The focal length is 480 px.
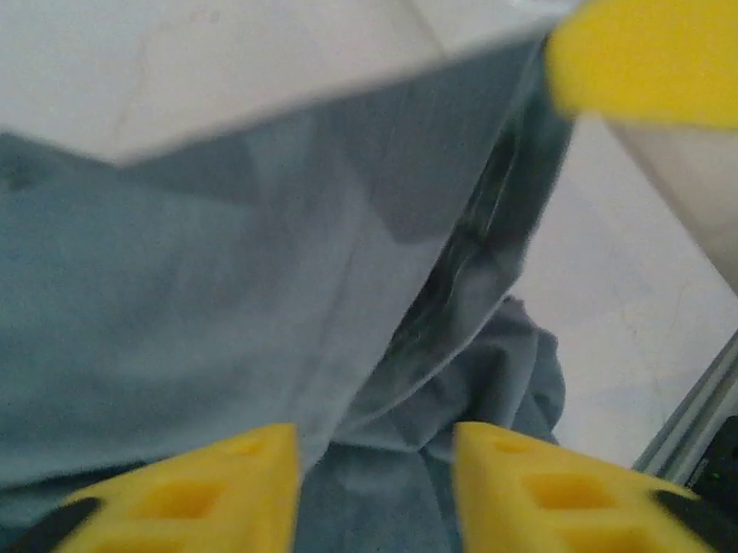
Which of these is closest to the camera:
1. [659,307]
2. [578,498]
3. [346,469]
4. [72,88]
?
[578,498]

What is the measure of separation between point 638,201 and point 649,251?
66 millimetres

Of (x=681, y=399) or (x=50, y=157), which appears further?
(x=681, y=399)

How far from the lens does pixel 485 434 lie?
0.084 m

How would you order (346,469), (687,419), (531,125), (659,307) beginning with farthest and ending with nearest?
(659,307) → (687,419) → (346,469) → (531,125)

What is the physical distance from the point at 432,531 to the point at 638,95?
0.240 m

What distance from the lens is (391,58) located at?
44.9cm

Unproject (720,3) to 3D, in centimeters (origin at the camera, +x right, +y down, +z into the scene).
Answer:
(5.1, -4.0, 6.8)

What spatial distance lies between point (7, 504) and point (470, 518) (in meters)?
0.193

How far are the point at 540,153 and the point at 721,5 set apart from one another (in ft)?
0.131

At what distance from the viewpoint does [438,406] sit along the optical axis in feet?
0.905

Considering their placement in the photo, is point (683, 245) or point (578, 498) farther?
point (683, 245)

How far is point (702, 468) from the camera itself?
1.258 ft

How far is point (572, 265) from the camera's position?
17.09 inches

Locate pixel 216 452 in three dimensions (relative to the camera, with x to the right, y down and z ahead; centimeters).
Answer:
(-2.5, 2.9, 7.8)

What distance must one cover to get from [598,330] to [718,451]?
13.7 centimetres

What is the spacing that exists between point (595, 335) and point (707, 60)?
14.80 inches

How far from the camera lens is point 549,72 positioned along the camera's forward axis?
0.091m

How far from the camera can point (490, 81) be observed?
3.88 inches

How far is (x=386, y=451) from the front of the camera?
256mm

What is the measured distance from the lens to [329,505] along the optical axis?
0.254 m

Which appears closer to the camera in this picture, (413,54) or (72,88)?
(72,88)

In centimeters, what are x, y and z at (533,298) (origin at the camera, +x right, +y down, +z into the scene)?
(13.8, 1.8, 39.7)
